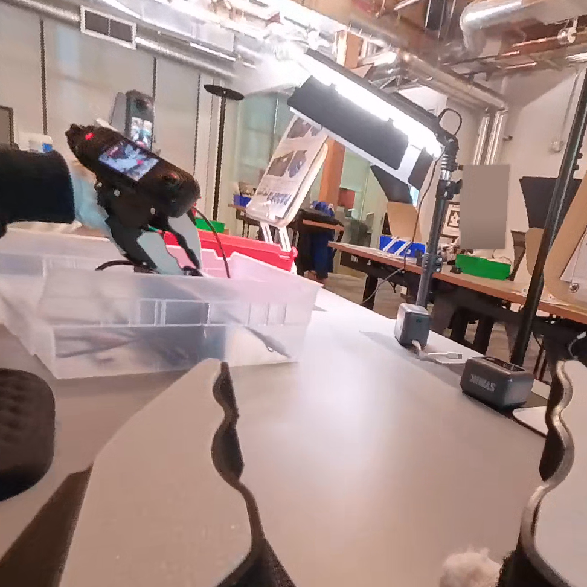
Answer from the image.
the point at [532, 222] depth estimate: 2072 mm.
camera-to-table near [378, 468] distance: 371 mm.
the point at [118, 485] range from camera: 86 mm.
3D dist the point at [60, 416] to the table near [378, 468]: 252 mm.
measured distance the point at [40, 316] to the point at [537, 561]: 472 mm.
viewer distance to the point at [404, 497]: 331 mm.
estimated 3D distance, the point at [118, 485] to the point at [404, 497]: 293 mm.
